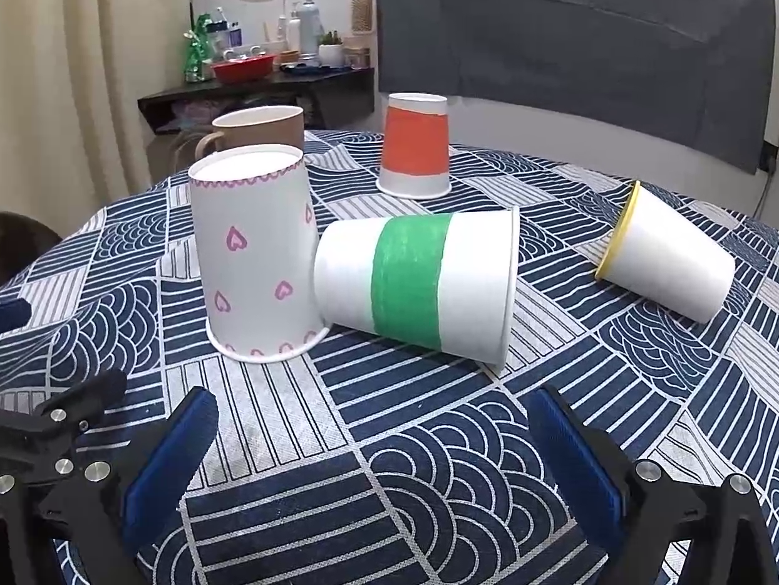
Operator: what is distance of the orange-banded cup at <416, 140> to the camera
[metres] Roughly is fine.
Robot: Approx. 0.32m
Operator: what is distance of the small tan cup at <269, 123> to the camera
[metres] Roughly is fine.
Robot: Approx. 0.34m
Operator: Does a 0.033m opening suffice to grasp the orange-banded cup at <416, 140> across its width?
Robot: Nope
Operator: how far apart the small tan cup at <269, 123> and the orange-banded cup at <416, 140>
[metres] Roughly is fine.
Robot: Approx. 0.14m
